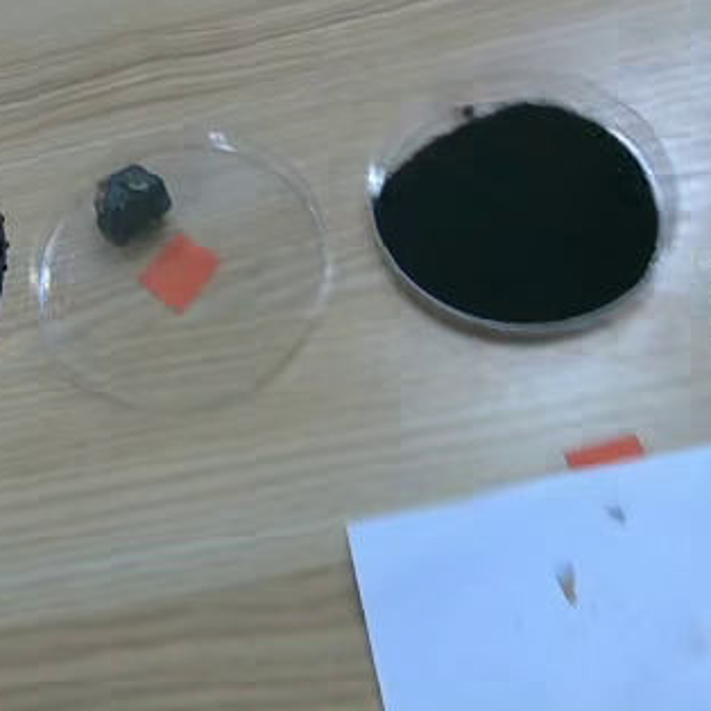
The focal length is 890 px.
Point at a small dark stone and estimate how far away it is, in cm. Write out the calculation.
Location: (132, 204)
Endpoints: (96, 225), (164, 184)
Apparent size = √((164 - 96)² + (225 - 184)²) = 79 px
Real size ≈ 2.6 cm
Distance from the camera = focal length · real size / apparent size = 890 · 2.6 / 79 = 29.3 cm
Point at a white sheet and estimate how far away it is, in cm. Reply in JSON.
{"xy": [664, 596], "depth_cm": 21.7}
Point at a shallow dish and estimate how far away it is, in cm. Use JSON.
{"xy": [268, 304], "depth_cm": 27.2}
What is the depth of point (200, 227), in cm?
28.9
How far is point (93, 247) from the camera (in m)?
0.29
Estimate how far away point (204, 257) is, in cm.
28.4
